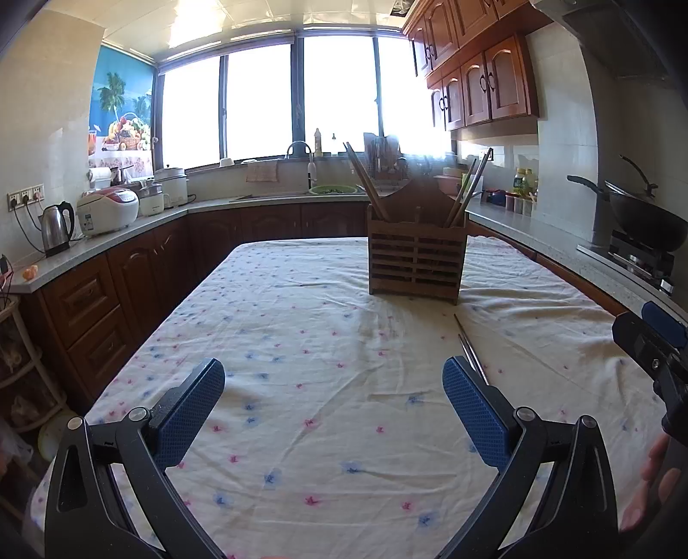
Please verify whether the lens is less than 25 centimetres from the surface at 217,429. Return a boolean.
true
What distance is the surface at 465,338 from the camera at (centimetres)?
28.3 centimetres
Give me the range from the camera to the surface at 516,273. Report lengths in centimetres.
46.0 centimetres
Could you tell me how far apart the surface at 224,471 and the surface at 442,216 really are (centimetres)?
41.9 centimetres
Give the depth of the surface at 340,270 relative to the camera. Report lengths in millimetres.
499 millimetres
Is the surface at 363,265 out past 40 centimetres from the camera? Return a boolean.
true
